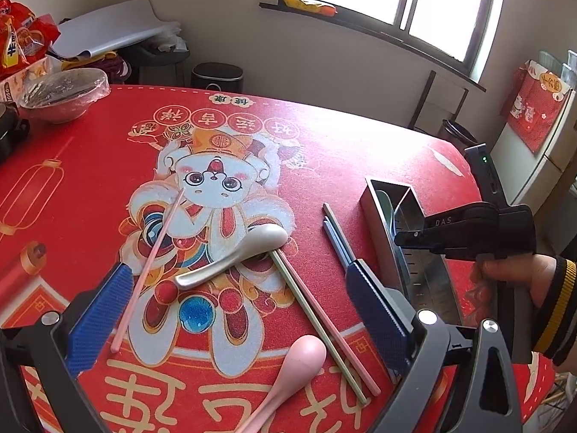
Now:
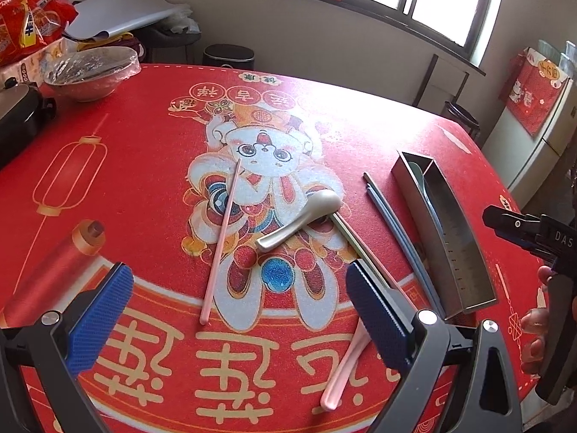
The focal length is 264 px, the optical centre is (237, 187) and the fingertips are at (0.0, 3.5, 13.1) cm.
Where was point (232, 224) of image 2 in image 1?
[160, 257]
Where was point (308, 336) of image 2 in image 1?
[219, 382]
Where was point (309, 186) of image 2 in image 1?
[253, 219]
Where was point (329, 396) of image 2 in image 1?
out of view
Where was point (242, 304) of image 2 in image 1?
[154, 339]
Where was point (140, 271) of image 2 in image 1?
[68, 295]
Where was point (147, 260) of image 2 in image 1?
[75, 286]
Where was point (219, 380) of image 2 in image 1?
[123, 407]
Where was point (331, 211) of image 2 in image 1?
[272, 248]
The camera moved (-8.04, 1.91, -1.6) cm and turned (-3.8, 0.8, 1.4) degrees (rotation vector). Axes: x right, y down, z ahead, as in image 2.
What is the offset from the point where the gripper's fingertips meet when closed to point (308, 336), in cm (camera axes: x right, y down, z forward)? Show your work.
Same point in image 1: (219, 382)
Lens distortion: too large to triangulate
Depth by eye ≈ 21.1 cm
Right of the camera ≈ 6.6 cm
Down from the camera ≈ 13.9 cm
Offset = (right, down, depth) - fingertips = (6.6, 13.9, 21.1) - (0.0, 3.5, 13.1) = (6.6, 10.4, 8.0) cm
Would closing now pinch that exact spot? no
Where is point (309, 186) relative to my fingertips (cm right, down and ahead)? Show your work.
Same point in image 1: (253, 219)
Lens distortion: small
Corrected for the turn = (253, 219) rotated by (3.8, -0.8, -1.4) degrees = (250, 201)
Disparity in x = 250 - 309 = -59 px
Pixels from centre = 250 - 237 = 13 px
Depth = (focal length · move right - pixels from centre · move ahead) / disparity = (264 · (-8.04) - 13 · (-1.6)) / (-59) = (-2122.56 - (-20.8)) / (-59) = -2101.76 / (-59) = 35.6 cm
Right of the camera ≈ 9.9 cm
Down from the camera ≈ -0.1 cm
Offset = (right, down, depth) - fingertips = (9.9, -0.1, 35.6) - (0.0, 3.5, 13.1) = (9.9, -3.6, 22.5) cm
Would closing now pinch that exact spot? no
